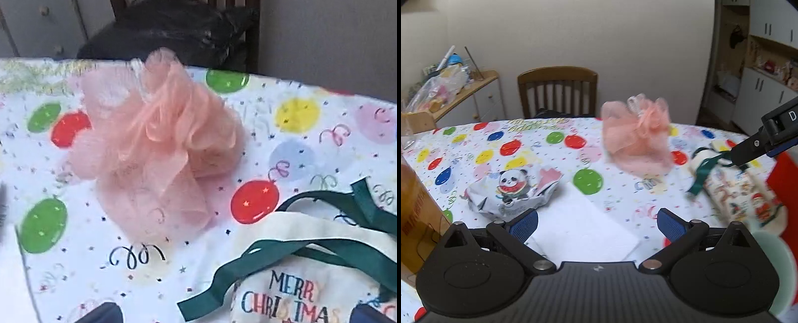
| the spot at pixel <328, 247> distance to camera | 23.5 centimeters |
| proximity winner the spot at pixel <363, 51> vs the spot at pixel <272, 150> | the spot at pixel <272, 150> |
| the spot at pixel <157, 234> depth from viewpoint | 30.8 centimeters |
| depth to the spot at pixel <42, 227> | 32.4 centimeters |
